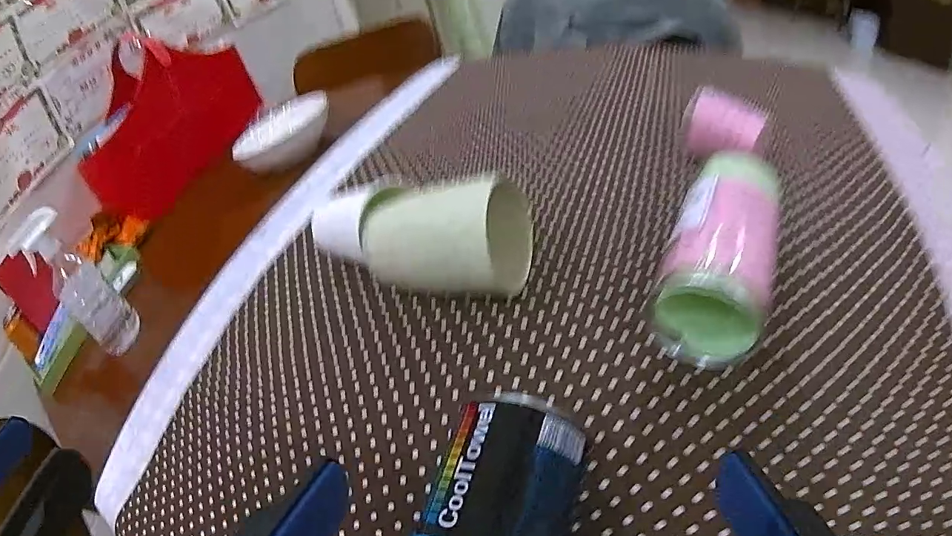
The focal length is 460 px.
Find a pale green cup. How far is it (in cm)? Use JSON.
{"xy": [449, 237], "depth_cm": 26.9}
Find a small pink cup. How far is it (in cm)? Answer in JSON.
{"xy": [722, 121], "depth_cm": 33.0}
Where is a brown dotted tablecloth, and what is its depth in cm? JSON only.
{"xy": [678, 428], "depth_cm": 23.3}
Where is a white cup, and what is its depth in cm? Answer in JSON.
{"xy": [333, 225], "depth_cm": 33.4}
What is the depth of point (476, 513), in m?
0.160
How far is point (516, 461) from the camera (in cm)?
17.3
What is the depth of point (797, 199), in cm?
32.5
